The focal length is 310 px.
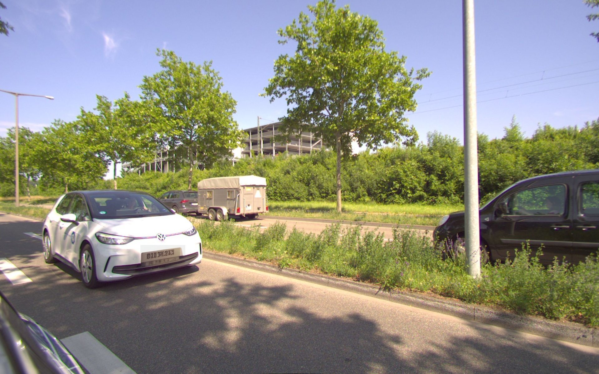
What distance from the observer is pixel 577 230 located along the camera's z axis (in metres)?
4.92

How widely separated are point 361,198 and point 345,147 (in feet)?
28.2

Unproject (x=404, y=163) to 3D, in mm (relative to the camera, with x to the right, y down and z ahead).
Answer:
(9039, -1826, 25736)

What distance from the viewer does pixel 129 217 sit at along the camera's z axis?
5927mm

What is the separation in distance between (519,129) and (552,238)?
83.5 ft

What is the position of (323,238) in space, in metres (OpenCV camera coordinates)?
(0.93, 1.62, 9.94)

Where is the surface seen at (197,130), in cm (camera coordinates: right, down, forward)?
(-789, -436, 2508)

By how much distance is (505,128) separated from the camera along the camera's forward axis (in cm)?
2687

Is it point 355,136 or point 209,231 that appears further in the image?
point 355,136

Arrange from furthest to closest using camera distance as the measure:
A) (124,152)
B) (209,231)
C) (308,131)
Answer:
(124,152)
(308,131)
(209,231)

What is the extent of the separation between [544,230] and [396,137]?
12366mm

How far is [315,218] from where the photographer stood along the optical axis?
15149 millimetres

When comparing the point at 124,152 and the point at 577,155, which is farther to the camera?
the point at 124,152

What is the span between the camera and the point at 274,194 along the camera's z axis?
1527 cm

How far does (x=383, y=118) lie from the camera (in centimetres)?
1672

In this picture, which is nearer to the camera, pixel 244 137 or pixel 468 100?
pixel 468 100

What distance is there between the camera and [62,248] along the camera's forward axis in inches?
223

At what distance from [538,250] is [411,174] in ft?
68.4

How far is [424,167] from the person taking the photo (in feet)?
88.9

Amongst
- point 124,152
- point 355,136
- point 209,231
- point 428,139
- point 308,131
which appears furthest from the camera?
point 124,152

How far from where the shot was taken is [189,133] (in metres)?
28.0

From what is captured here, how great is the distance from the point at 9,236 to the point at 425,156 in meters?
27.1

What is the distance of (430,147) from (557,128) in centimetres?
974
